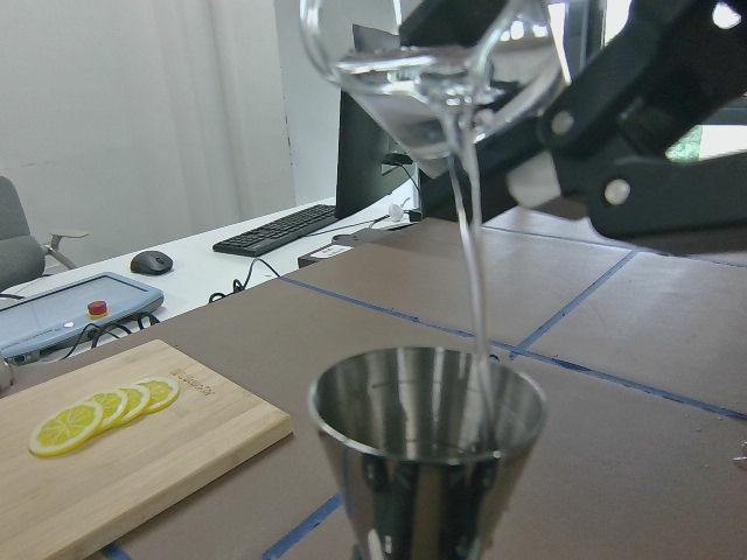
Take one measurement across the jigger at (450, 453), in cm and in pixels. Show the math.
Real size ≈ 3.9 cm
Edges: (326, 453), (529, 453)
Size in pixels = 529 − 326 = 203 px
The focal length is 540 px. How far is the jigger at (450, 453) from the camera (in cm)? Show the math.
Depth = focal length × real size ÷ size in pixels = 540 × 3.9 ÷ 203 = 10.4 cm
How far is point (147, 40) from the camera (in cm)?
250.3
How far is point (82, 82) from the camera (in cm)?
232.5
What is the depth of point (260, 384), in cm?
54.0
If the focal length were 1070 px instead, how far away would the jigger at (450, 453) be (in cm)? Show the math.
Depth = focal length × real size ÷ size in pixels = 1070 × 3.9 ÷ 203 = 20.6 cm
